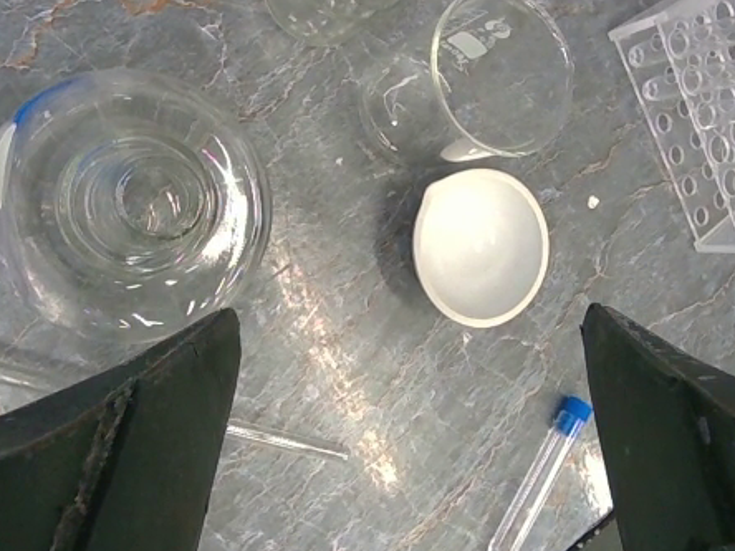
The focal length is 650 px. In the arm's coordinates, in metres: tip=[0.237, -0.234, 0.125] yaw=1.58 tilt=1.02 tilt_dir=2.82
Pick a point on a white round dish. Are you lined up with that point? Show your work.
White round dish: pixel (480, 234)
Going straight down, the gripper lands at: (276, 307)
Error right in the picture ≈ 0.084 m
Error up in the picture ≈ 0.030 m
Picture right, in the arm's axes = (cos(yaw), sin(yaw)) = (cos(1.58), sin(1.58)) = (-0.009, 1.000)
Picture up, in the arm's axes = (-sin(yaw), cos(yaw)) = (-1.000, -0.009)
Move = error right × picture right + error up × picture up = 0.084 × (-0.009, 1.000) + 0.030 × (-1.000, -0.009) = (-0.031, 0.084) m
Goal = tip + move = (0.237, -0.234) + (-0.031, 0.084) = (0.206, -0.150) m
Distance to move = √((-0.031)² + 0.084²) = 0.090 m
Lined up (within 0.02 m)? 0.090 ≥ 0.02, so no
